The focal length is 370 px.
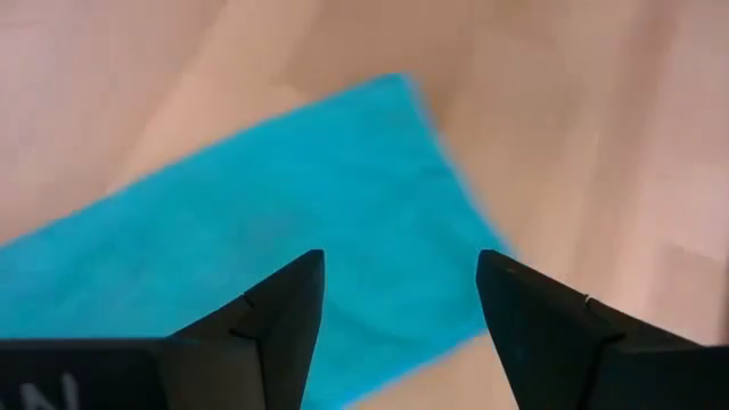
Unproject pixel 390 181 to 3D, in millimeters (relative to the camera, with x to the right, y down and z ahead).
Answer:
(12, -14, 195)

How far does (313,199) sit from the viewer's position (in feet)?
0.618

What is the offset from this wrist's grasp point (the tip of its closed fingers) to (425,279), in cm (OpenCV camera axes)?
(1.9, 1.6, 7.5)

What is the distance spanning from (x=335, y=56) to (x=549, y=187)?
0.468ft

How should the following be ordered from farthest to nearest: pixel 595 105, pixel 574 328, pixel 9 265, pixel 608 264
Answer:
1. pixel 595 105
2. pixel 608 264
3. pixel 9 265
4. pixel 574 328

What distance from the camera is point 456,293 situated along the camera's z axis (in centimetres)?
18.4

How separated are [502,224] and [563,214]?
1.43 inches

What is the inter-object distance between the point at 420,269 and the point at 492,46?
0.146m

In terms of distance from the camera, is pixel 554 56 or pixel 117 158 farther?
pixel 554 56

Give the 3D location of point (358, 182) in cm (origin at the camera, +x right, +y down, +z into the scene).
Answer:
(-0.5, -1.4, 19.3)

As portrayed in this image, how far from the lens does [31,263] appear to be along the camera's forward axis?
16.9 cm

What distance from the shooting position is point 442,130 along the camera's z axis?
208 mm

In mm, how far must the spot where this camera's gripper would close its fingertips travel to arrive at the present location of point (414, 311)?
78

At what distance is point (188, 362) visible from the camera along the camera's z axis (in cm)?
4.3

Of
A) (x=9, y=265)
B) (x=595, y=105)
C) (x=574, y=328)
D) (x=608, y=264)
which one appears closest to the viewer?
(x=574, y=328)

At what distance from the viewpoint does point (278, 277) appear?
86 mm

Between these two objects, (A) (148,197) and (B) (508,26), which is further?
(B) (508,26)

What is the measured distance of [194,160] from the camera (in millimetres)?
189

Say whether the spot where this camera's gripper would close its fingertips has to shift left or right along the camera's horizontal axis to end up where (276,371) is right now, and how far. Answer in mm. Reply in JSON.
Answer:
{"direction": "left", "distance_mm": 28}

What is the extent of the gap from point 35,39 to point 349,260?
20.7 centimetres

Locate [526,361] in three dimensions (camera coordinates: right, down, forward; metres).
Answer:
(0.035, 0.033, 0.079)

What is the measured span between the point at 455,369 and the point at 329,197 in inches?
4.10

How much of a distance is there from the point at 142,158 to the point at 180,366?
0.586ft

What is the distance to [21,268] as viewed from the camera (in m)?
0.168

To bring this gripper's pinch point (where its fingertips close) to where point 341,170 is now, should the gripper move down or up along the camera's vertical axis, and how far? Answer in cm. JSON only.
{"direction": "up", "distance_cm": 3.9}

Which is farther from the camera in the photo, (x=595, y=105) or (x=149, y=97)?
(x=595, y=105)

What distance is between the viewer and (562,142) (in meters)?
0.213
